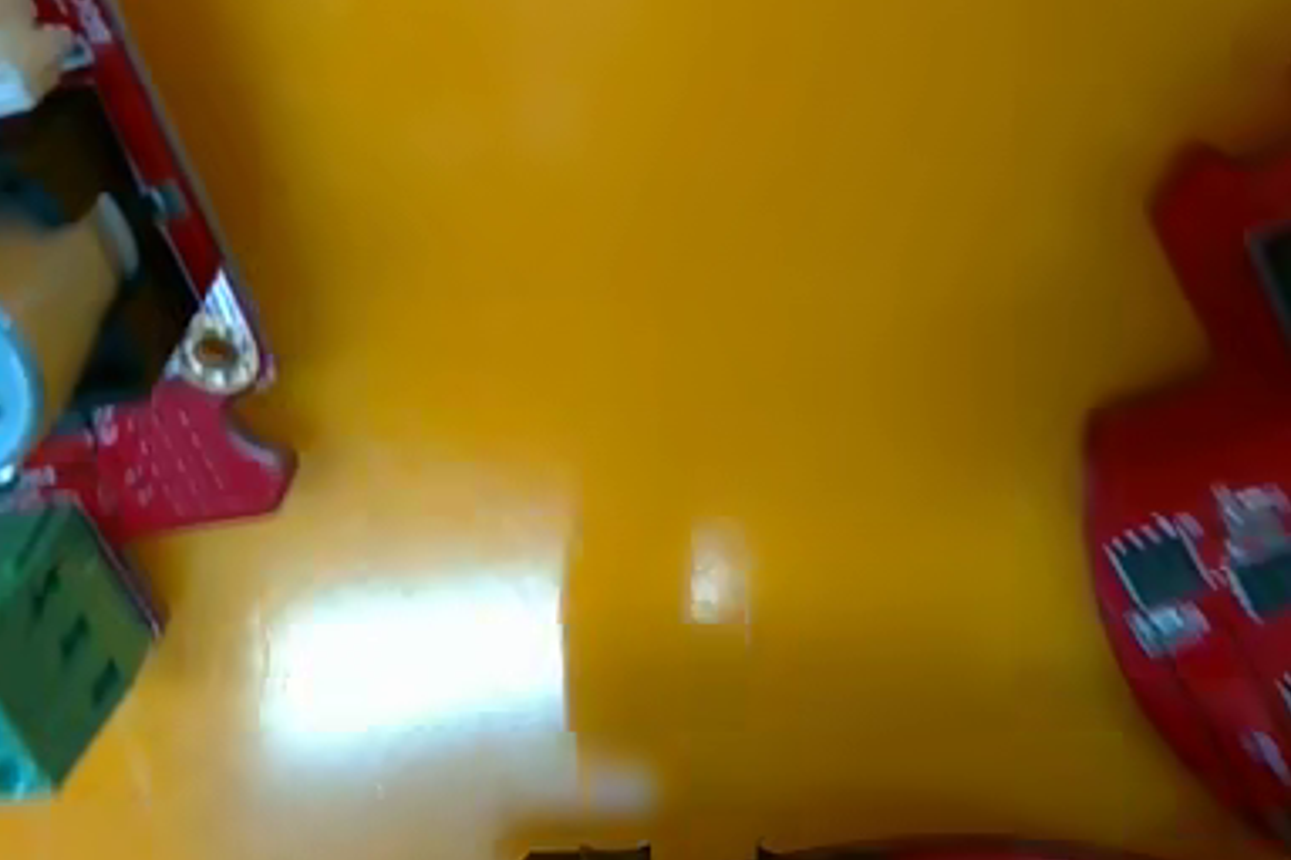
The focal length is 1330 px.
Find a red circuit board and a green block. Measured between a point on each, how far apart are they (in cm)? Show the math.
Red circuit board: at (180, 453), depth ~ 9.5 cm
Green block: at (35, 642), depth ~ 9.3 cm
Offset across the image ~ 1.6 cm
Depth offset = 9.5 - 9.3 = 0.2 cm
Distance = sqrt(offset across the image**2 + depth offset**2) = sqrt(1.6**2 + 0.2**2) = 1.6 cm
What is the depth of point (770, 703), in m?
0.110
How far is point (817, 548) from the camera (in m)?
0.104
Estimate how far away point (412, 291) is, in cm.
9.6
